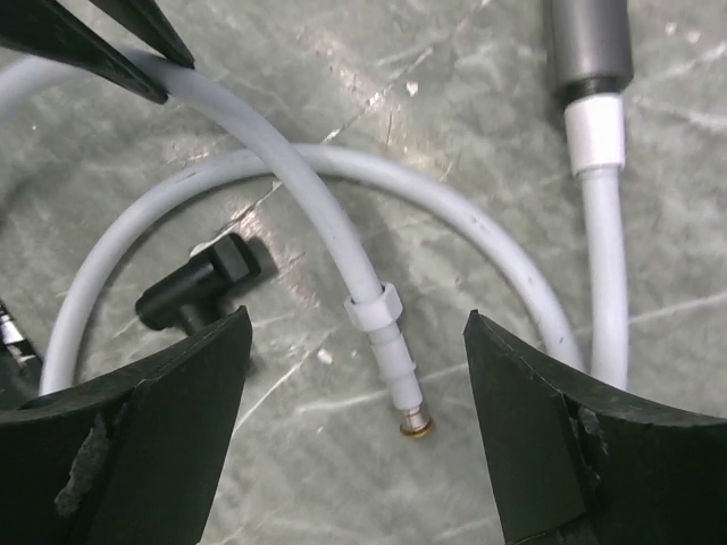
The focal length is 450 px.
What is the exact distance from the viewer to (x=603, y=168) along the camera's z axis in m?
0.18

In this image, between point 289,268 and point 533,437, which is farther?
point 289,268

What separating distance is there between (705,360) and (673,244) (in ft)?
0.18

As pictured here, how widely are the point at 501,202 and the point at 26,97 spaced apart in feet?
0.80

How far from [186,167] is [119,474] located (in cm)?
19.8

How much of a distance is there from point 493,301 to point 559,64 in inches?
4.27

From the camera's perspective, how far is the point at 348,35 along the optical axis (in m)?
0.23

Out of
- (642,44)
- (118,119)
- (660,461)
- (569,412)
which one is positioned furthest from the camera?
(118,119)

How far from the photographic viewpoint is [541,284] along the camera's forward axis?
200 mm

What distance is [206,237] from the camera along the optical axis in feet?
0.79

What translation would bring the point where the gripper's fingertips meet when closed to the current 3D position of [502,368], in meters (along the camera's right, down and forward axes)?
(0.037, 0.005, -0.042)

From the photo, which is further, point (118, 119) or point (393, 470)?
point (118, 119)

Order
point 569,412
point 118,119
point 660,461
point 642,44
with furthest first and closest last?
point 118,119, point 642,44, point 569,412, point 660,461

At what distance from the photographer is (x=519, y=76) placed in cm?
21.6

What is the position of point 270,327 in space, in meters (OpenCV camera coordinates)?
(-0.053, 0.030, 0.235)

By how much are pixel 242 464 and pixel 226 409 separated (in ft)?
0.42

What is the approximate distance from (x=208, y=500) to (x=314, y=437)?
0.392 ft

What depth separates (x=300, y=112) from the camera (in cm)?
23.2

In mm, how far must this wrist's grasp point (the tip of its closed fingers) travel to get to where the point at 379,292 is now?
52

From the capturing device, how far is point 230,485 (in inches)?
9.38

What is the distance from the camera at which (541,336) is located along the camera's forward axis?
0.20 metres

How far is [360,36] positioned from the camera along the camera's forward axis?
0.23 metres

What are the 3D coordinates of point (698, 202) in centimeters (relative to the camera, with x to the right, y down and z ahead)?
(15.0, -3.1, 20.4)

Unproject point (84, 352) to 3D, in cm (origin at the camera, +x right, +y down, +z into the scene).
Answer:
(-16.4, 4.7, 25.2)

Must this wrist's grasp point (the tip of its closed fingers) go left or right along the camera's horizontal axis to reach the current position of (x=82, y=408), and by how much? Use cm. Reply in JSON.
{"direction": "left", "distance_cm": 4.2}

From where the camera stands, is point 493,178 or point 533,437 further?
point 493,178

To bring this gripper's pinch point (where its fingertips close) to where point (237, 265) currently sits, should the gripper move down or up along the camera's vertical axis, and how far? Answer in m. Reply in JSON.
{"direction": "up", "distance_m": 0.021}
